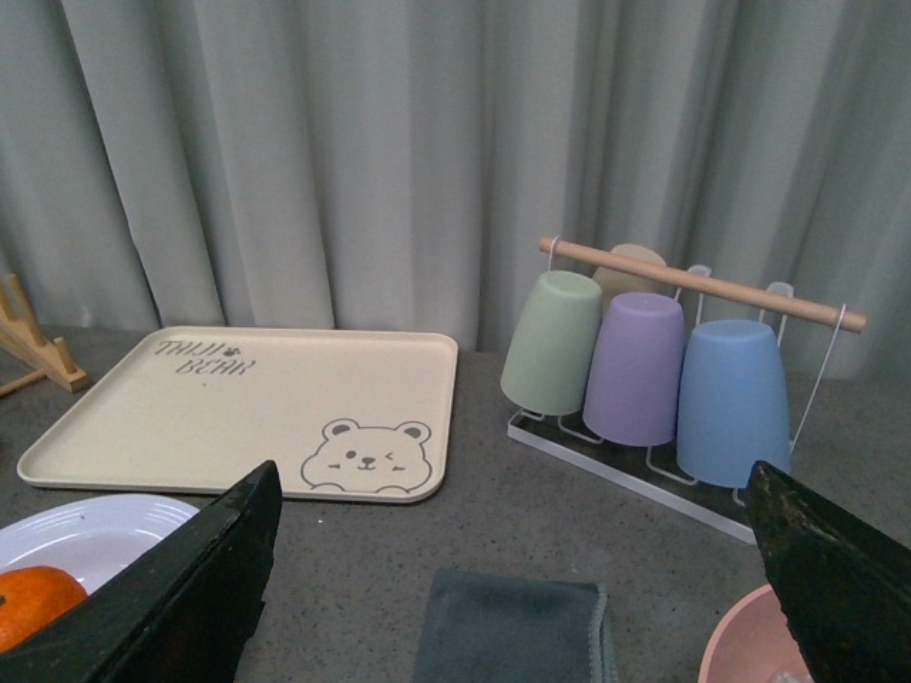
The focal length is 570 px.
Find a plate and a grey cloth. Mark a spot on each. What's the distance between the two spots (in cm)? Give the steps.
Plate: pixel (93, 537), depth ≈ 41.6 cm
Grey cloth: pixel (501, 629), depth ≈ 36.4 cm
Difference in the image plane ≈ 30.1 cm
Depth difference = 41.6 - 36.4 = 5.2 cm
Distance = sqrt(difference in the image plane^2 + depth difference^2) = sqrt(30.1^2 + 5.2^2) = 30.5 cm
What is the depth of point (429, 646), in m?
0.36
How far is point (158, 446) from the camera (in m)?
0.53
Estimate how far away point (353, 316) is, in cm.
70.2
